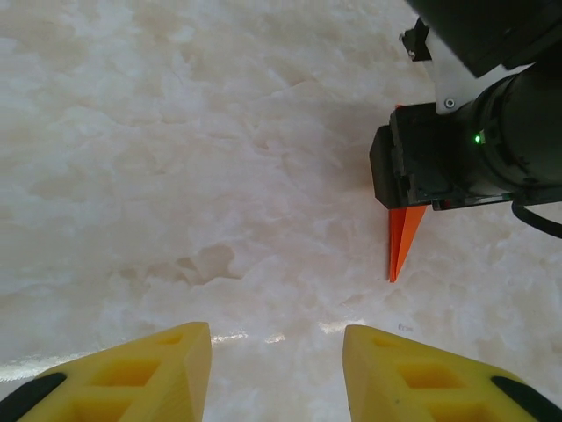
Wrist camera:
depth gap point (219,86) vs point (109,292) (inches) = 3.1
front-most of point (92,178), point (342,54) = point (92,178)
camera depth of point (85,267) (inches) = 8.5
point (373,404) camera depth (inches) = 2.7
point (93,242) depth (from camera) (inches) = 8.7
